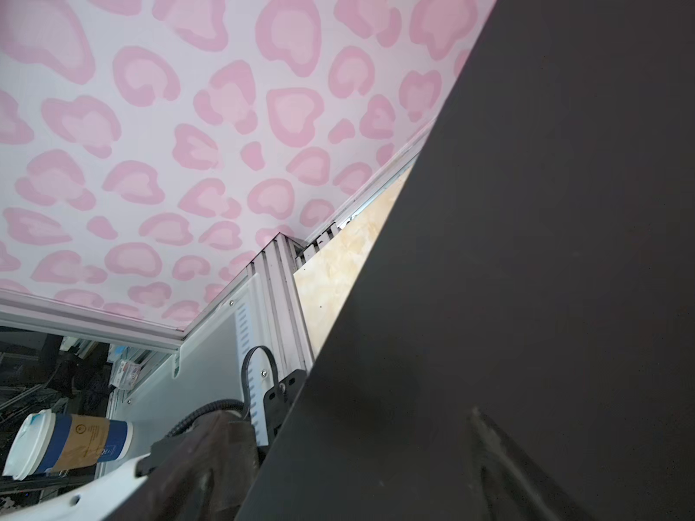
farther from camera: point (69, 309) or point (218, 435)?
point (69, 309)
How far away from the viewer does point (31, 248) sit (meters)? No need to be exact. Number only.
0.37
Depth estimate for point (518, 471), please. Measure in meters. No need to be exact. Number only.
0.07
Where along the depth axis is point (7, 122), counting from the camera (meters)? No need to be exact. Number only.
0.29
